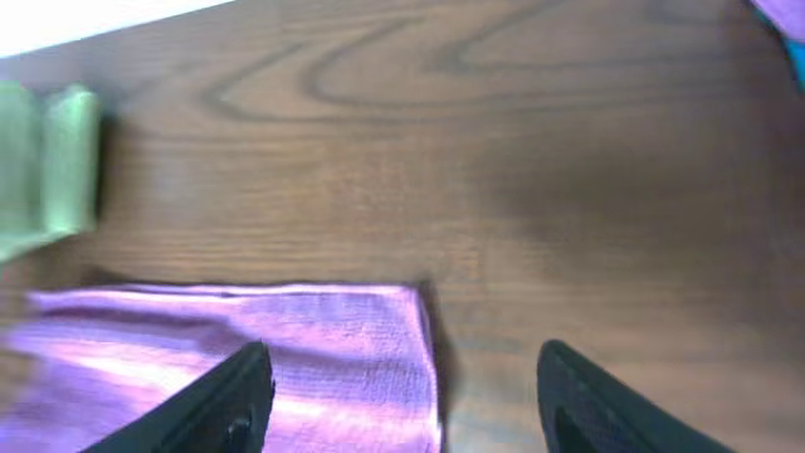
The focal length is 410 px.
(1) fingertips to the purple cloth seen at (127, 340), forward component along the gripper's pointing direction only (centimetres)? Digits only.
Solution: 13.8
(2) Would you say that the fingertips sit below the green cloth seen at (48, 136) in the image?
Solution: yes
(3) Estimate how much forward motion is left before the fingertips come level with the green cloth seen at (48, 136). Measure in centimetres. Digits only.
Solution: 24.7
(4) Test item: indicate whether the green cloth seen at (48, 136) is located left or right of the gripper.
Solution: left
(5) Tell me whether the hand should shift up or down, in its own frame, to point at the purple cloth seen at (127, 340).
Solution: down
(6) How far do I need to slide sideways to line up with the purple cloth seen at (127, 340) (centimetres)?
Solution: 18.0 to the left
